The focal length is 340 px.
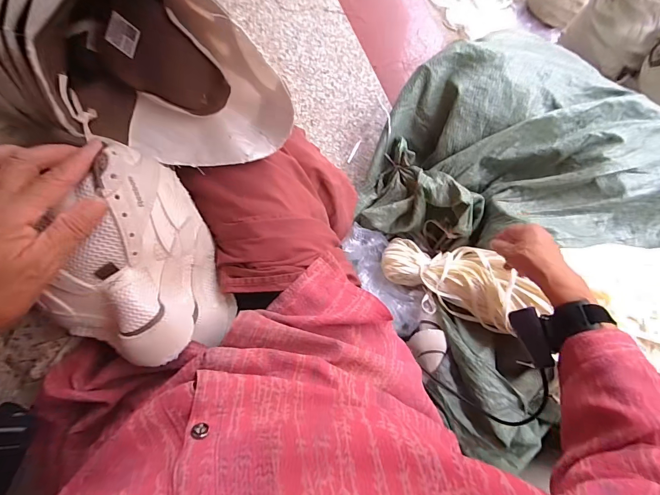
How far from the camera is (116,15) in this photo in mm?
282

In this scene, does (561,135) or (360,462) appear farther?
(561,135)

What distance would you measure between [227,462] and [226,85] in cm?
30.6

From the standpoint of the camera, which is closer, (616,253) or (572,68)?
(572,68)

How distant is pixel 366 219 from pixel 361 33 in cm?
55.0

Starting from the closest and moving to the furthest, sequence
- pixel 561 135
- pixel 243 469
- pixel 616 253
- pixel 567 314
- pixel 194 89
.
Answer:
pixel 243 469 < pixel 194 89 < pixel 567 314 < pixel 561 135 < pixel 616 253

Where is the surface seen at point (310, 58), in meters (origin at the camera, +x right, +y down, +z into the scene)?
(-0.051, -0.489, 0.880)

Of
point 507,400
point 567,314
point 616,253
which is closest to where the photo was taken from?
point 567,314

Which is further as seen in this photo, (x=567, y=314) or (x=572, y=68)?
(x=572, y=68)

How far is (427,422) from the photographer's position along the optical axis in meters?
0.322

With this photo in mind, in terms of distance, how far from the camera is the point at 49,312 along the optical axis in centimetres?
28.4

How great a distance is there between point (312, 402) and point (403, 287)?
18.81 inches

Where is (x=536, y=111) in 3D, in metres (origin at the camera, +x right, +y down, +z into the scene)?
(0.385, -0.252, 0.633)

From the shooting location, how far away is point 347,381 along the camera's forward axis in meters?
0.301

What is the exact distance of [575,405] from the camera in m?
0.332

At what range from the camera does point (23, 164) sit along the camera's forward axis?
0.798 ft

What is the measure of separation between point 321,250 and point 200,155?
0.157 meters

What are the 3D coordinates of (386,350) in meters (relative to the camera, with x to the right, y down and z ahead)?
(0.062, 0.113, 0.374)

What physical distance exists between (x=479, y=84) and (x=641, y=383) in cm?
55.7

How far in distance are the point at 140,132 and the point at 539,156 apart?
0.650m

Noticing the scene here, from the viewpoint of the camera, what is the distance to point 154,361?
0.285 meters

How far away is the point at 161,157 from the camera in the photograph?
1.121ft

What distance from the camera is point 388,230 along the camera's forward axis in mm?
715
